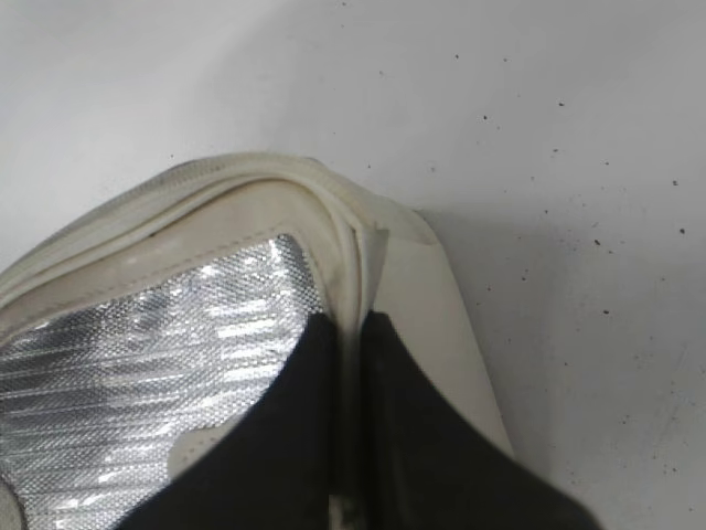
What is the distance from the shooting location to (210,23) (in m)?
0.284

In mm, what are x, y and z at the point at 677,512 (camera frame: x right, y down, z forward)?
(122, 101, 205)

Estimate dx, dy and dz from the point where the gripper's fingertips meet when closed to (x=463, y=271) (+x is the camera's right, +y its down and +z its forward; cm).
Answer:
(4.9, -1.4, 11.8)

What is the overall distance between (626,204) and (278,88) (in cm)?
16.8

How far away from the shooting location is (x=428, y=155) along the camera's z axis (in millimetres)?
245

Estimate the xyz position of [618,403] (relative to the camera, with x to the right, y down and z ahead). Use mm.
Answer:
(103, 62, 214)

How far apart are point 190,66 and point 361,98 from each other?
99 mm

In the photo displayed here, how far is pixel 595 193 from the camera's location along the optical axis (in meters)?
0.220

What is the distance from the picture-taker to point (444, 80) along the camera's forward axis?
243 millimetres

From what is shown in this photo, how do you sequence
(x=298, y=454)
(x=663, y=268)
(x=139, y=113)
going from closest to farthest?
(x=298, y=454)
(x=663, y=268)
(x=139, y=113)

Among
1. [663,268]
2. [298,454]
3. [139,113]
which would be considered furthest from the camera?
[139,113]

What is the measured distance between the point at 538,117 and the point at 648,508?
160 millimetres

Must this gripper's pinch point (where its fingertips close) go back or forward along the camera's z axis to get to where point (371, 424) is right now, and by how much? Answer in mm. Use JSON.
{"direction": "back", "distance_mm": 35}

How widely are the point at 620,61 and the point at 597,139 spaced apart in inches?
1.25

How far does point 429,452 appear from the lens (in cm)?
7.0

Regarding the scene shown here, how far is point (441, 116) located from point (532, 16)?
0.054 meters

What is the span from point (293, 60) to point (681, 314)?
0.203 m

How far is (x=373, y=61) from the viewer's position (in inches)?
10.03

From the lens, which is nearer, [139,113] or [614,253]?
[614,253]

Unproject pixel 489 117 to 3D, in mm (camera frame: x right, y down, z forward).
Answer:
(58, -55, 236)

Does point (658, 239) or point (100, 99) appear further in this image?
point (100, 99)

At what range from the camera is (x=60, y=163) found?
319mm

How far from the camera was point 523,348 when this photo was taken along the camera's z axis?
0.230 m

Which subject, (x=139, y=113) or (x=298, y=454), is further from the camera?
(x=139, y=113)

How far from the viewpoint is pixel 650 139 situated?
0.212 metres

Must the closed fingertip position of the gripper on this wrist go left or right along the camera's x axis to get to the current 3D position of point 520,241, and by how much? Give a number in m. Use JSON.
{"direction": "right", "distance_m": 0.071}

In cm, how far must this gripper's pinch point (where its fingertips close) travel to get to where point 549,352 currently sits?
13.5
